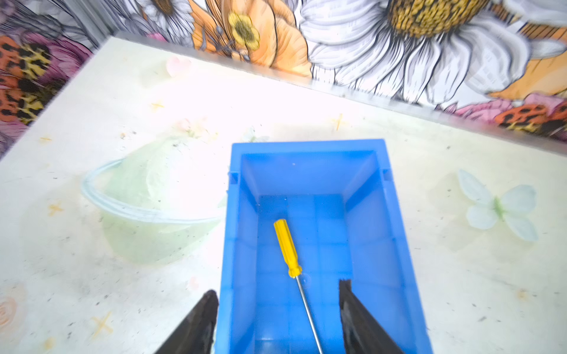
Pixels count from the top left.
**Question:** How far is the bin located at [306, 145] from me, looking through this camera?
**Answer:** 7.9 inches

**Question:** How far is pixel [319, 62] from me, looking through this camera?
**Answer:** 14.2 inches

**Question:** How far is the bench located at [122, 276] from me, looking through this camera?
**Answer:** 10.5 inches

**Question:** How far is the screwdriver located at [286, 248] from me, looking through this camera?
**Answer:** 10.0 inches

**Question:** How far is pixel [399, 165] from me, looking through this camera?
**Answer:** 12.1 inches

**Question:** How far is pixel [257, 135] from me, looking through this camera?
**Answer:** 13.1 inches

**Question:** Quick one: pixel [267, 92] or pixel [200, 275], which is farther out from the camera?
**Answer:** pixel [267, 92]

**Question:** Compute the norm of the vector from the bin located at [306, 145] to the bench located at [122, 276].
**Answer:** 11.4 inches

